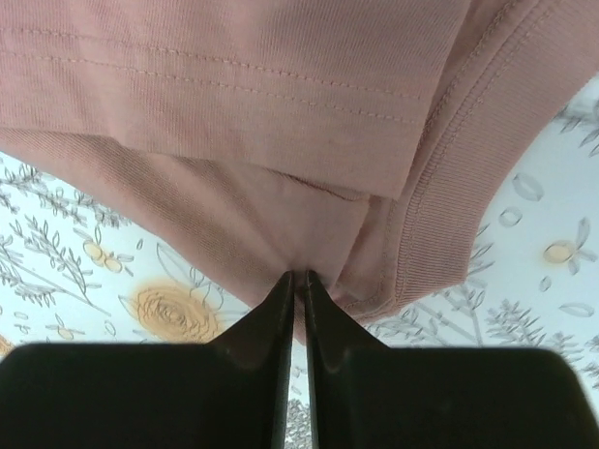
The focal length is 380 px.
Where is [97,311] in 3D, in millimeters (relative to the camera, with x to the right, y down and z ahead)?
(-103, 44, 192)

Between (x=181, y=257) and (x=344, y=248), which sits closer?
(x=344, y=248)

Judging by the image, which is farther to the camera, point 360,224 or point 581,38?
point 360,224

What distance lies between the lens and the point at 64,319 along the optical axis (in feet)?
0.67

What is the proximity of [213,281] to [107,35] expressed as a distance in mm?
90

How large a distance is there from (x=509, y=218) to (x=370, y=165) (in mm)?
49

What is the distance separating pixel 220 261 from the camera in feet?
0.47

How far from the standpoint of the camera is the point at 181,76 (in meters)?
0.11

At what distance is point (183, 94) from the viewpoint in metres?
0.11

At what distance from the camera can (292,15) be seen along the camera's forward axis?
93 millimetres

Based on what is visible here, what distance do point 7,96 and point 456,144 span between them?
0.443ft

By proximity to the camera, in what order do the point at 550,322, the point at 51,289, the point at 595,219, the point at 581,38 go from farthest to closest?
the point at 51,289 > the point at 550,322 > the point at 595,219 > the point at 581,38

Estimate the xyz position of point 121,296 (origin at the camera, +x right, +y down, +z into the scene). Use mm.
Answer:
(-86, 35, 182)

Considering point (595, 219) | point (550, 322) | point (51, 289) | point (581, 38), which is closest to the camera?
point (581, 38)

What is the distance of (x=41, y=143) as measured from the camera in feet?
0.41

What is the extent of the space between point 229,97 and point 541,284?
123 mm

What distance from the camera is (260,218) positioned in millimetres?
133

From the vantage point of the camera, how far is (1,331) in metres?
0.22

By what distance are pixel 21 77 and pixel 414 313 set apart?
156 millimetres

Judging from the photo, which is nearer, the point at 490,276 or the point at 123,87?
the point at 123,87

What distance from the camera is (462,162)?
11.4 cm

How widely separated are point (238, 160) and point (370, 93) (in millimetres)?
44

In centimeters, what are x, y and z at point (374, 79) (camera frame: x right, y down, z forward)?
(2.0, -3.9, 10.3)
